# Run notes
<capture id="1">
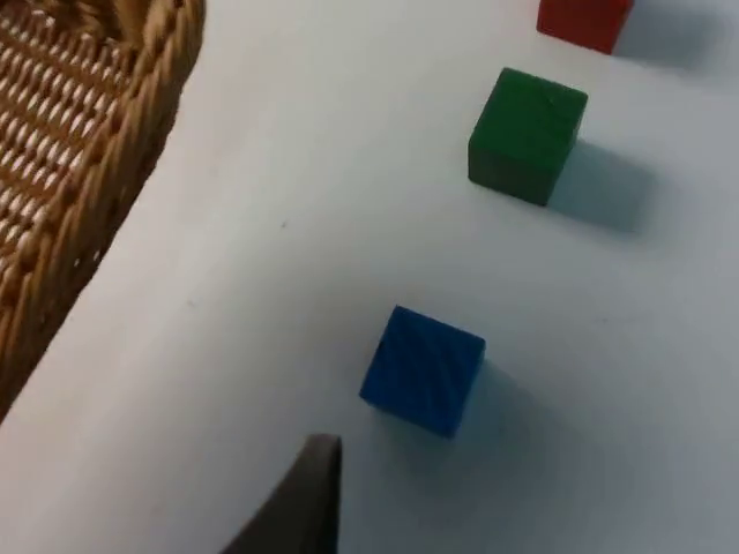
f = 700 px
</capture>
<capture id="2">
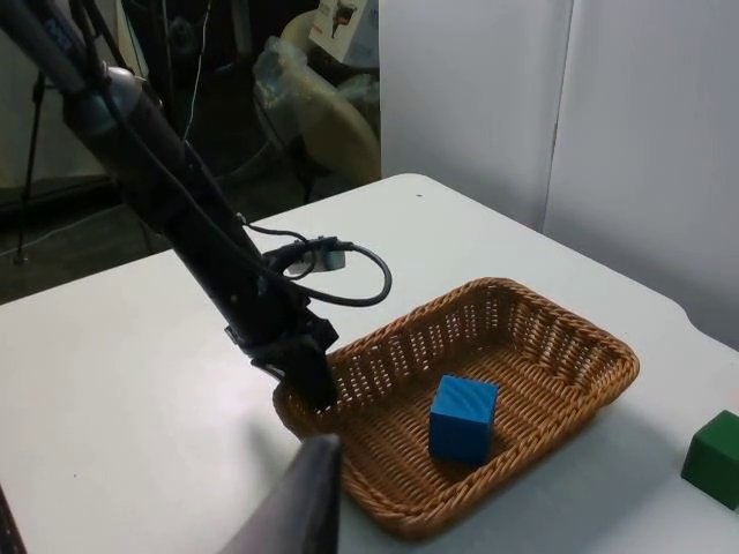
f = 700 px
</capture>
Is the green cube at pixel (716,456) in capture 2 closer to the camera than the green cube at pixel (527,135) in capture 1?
no
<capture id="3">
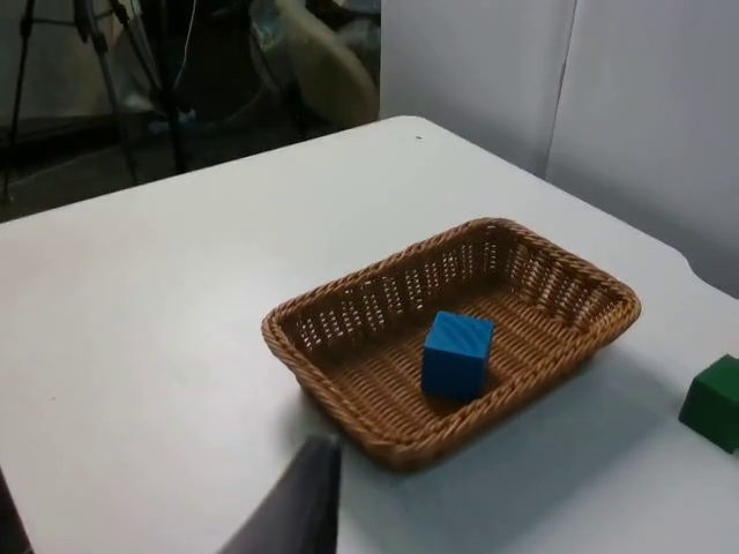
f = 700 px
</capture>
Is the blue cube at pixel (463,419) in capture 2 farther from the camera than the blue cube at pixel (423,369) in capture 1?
yes
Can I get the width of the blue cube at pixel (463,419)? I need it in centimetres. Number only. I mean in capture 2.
5.2
